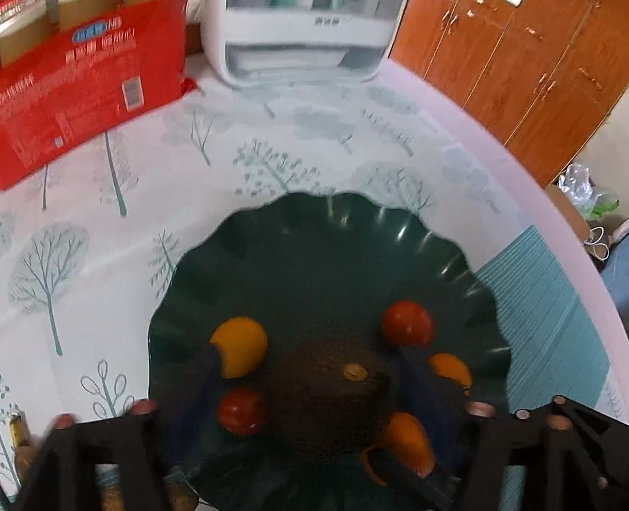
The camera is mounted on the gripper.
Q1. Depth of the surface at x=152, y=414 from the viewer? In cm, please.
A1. 6.7 centimetres or so.

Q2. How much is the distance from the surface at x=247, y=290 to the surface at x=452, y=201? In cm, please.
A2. It comes to 23.0 centimetres.

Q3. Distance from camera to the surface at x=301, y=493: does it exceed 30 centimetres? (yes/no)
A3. No.

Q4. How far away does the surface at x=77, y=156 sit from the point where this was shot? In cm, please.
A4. 23.9 centimetres.

